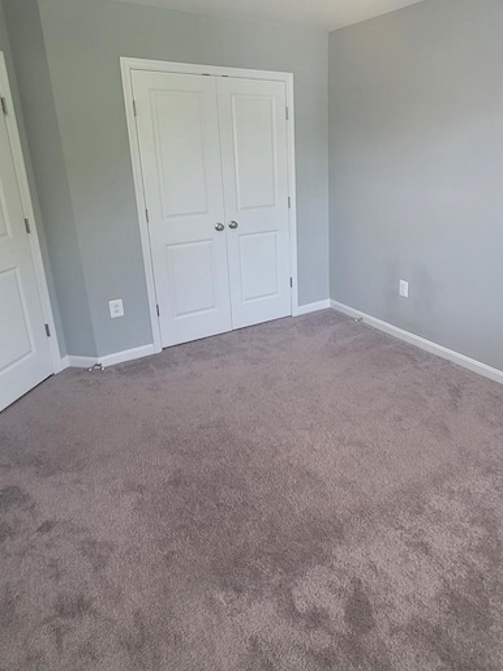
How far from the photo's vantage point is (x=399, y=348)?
341 centimetres

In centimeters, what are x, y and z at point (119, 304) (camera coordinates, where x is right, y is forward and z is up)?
(-93, 343, 26)

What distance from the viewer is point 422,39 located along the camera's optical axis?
8.72ft

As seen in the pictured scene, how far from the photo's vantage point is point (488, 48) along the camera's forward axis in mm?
2289

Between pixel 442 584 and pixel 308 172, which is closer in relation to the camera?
pixel 442 584

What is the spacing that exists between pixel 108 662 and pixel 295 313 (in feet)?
9.82

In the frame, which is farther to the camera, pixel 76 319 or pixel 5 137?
pixel 76 319

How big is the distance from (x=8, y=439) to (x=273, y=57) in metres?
3.15

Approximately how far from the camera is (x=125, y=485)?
2324 millimetres

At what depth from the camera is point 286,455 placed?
7.89ft

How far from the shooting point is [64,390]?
3.24 m

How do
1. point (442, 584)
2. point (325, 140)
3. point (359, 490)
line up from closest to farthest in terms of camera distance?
point (442, 584) → point (359, 490) → point (325, 140)

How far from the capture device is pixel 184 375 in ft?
10.8

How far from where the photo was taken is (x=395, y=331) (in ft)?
11.8

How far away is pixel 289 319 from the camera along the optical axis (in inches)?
162

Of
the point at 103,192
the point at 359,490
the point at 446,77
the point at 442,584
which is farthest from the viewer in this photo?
the point at 103,192

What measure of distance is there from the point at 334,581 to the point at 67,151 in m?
2.81

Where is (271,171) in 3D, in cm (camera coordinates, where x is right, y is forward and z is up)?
(18, 360, 138)

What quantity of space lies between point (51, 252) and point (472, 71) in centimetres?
300

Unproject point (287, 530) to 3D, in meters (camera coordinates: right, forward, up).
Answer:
(0.17, 1.95, -0.78)

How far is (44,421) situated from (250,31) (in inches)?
119

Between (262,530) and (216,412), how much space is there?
3.17 feet

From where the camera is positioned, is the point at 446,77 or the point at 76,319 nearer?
the point at 446,77
